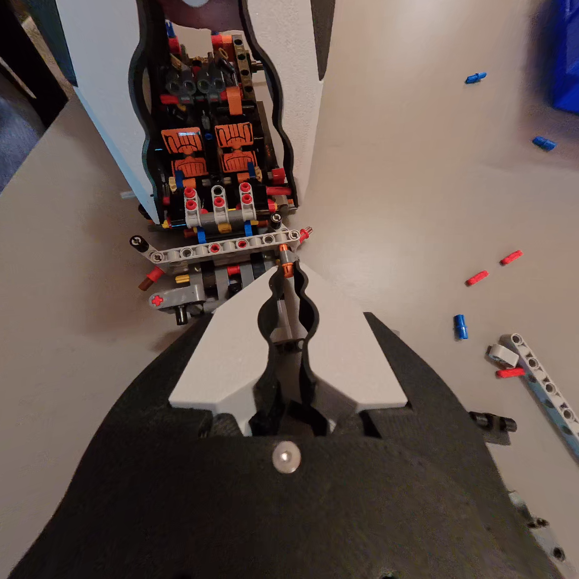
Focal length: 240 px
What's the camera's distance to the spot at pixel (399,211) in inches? About 7.2 in from the camera.
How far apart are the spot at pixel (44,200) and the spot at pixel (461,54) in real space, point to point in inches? Close to 14.8 in.
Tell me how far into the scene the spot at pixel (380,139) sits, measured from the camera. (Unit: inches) 7.9 in, roughly.
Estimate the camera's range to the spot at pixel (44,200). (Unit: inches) Around 6.9 in.
